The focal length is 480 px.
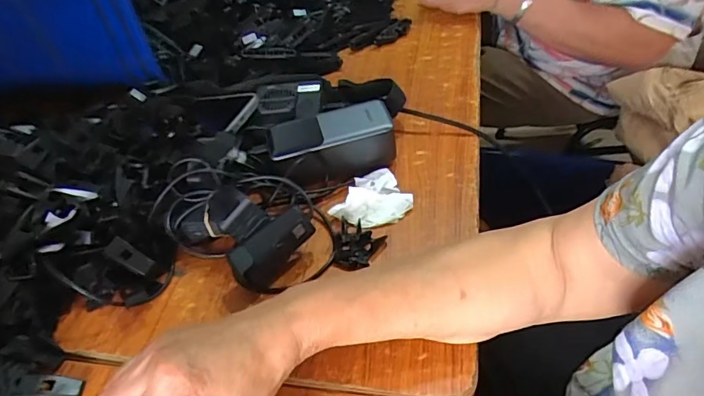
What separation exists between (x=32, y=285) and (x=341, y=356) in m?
0.268

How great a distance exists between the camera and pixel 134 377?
298mm

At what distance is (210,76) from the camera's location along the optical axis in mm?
701

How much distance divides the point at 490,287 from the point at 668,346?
11.7 cm

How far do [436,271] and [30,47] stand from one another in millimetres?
578

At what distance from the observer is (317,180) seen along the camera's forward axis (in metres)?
0.516

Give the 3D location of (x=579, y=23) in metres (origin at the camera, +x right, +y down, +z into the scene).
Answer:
(0.344, -0.263, 0.718)

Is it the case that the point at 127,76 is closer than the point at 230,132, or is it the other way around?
the point at 230,132

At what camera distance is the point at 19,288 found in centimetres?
41.0

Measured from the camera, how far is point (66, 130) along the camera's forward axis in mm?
475

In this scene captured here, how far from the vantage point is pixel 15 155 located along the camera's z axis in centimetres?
43.4

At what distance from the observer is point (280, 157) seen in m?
0.480

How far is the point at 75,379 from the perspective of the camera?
0.377 metres

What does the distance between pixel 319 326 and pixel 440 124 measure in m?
0.322

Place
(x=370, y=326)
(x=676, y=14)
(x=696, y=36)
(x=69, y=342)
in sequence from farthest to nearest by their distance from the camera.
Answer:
(x=696, y=36)
(x=676, y=14)
(x=69, y=342)
(x=370, y=326)

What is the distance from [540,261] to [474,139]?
24.8 cm

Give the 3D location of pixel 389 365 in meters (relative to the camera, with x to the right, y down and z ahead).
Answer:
(0.028, 0.125, 0.359)

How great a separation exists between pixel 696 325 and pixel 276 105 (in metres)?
0.426

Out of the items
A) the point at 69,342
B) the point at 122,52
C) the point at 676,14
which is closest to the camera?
the point at 69,342

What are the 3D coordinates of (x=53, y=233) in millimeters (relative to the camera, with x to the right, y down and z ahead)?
(-268, 32, 446)

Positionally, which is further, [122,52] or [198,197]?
[122,52]

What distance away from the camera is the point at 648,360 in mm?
249

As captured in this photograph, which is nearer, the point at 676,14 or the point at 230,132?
the point at 230,132
